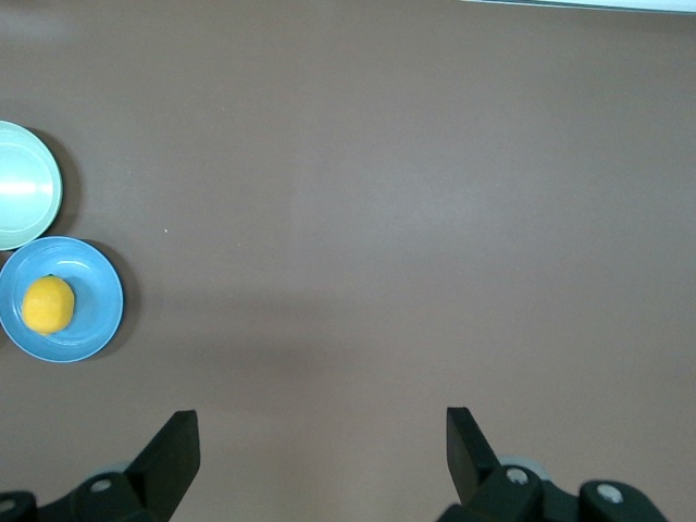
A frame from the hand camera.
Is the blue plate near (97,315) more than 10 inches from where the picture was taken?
Yes
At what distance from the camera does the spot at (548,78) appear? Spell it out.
Twenty-six inches
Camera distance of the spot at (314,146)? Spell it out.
Twenty-six inches
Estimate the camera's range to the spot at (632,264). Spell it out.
Twenty-six inches
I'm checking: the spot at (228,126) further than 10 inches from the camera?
Yes
